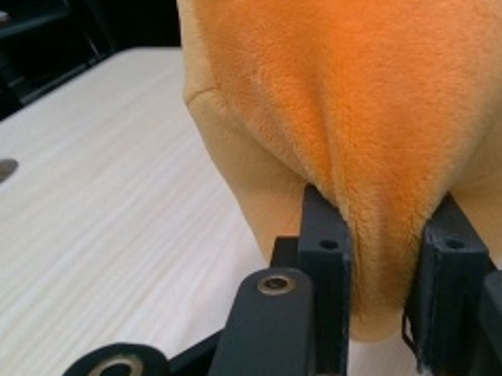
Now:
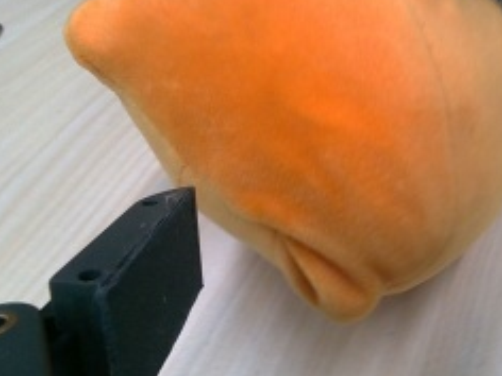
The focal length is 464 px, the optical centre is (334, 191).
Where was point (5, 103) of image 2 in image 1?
[10, 234]
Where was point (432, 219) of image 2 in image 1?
moved
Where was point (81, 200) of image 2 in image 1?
[68, 328]
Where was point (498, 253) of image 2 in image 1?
hidden
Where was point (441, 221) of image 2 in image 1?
moved
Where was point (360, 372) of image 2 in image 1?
out of view
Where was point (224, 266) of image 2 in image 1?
out of view
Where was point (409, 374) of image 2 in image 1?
out of view
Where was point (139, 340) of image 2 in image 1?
on the gripper
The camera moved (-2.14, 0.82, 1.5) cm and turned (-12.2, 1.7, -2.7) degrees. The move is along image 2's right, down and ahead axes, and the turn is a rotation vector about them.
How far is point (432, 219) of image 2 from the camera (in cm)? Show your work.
In image 1: it moved, so can't triangulate
Depth ≈ 11.4 cm
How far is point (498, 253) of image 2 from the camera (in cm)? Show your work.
In image 1: hidden, so can't triangulate
Depth ≈ 17.9 cm
